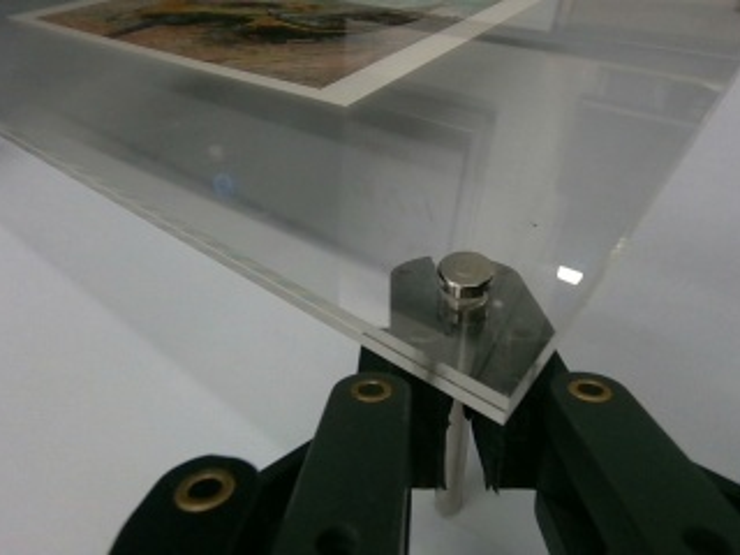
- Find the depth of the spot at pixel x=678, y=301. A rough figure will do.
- I'd say 13 centimeters.
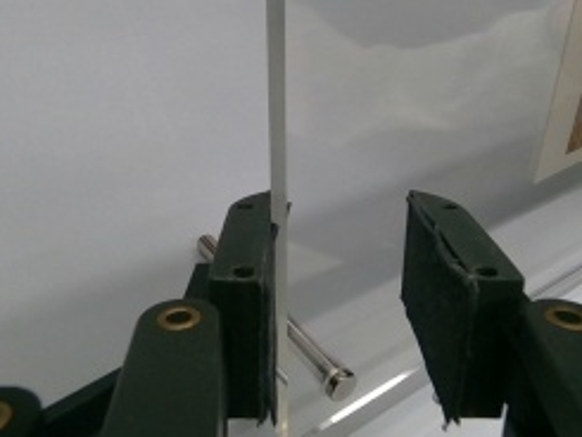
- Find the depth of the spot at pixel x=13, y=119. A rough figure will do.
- I'd say 18 centimeters.
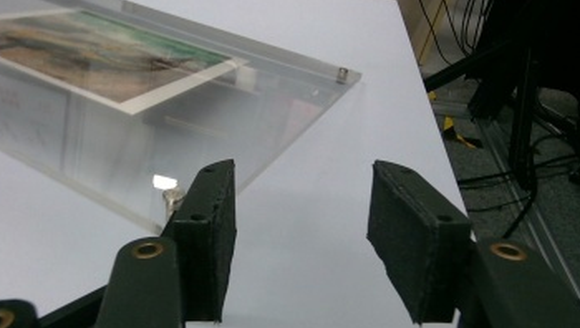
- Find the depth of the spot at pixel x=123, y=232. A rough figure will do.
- I'd say 19 centimeters.
